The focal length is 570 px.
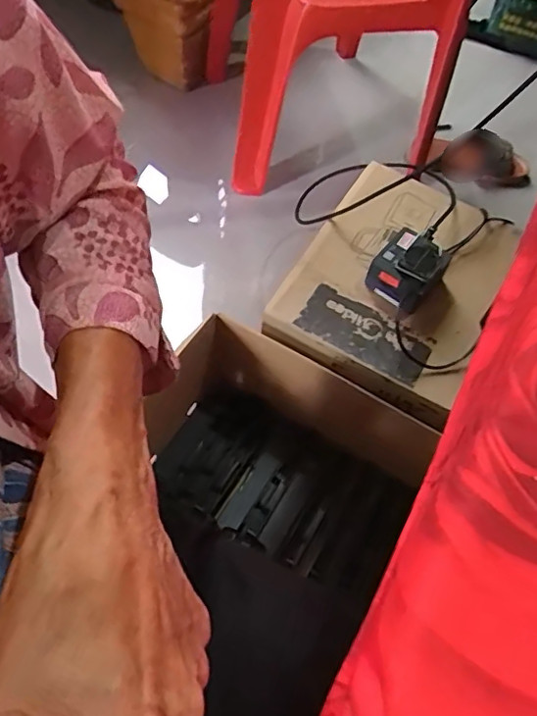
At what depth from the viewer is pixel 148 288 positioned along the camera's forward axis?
0.970ft

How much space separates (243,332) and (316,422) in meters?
0.169

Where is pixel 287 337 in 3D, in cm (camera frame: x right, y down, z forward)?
(2.4, -2.5, 70.4)

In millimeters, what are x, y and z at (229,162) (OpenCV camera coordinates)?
(-75, -377, 1097)

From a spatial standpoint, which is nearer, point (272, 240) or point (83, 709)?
point (83, 709)

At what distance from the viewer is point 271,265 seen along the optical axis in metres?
1.088

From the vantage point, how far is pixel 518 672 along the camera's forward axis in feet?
0.756

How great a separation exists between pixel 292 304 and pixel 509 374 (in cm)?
40.5

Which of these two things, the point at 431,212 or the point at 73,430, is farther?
the point at 431,212

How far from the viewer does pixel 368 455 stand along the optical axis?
75.4 cm

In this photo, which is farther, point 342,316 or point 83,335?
point 342,316

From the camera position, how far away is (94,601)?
193 millimetres

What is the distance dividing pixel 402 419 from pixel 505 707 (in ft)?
1.508

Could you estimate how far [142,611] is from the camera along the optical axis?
20.2 centimetres

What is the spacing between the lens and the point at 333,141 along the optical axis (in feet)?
4.010

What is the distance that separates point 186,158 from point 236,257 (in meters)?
0.249

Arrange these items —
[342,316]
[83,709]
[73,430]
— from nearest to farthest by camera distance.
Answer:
[83,709], [73,430], [342,316]

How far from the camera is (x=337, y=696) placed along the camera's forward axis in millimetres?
303

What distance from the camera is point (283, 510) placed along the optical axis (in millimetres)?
791

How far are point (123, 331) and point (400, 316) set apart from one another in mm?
509

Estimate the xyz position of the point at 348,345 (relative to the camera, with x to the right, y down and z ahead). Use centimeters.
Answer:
(9.7, -1.5, 68.9)

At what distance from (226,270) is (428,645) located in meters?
0.914

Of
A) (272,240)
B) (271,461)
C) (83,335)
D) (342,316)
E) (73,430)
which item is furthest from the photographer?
(272,240)
